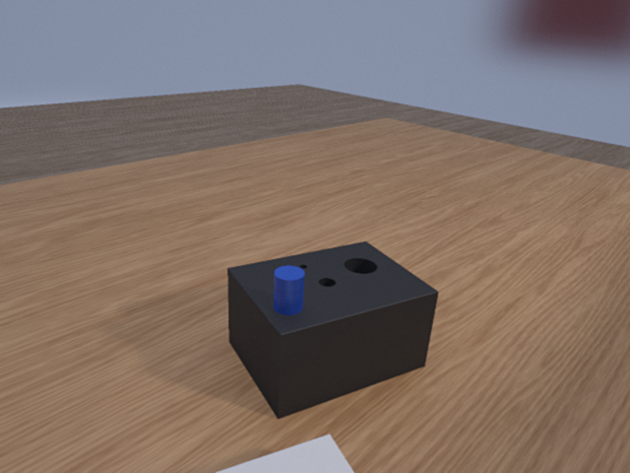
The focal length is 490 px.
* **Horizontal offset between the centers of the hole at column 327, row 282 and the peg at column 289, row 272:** 1.8 in
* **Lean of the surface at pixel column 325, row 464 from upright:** 90 degrees
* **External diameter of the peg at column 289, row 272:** 0.8 in
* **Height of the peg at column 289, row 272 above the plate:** 1.0 in
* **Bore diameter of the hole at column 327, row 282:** 0.5 in
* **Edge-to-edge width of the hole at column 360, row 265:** 1.0 in
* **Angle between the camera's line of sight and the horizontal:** 24 degrees
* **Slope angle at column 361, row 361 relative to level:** 90 degrees
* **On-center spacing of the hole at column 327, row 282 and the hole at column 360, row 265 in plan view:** 1.5 in
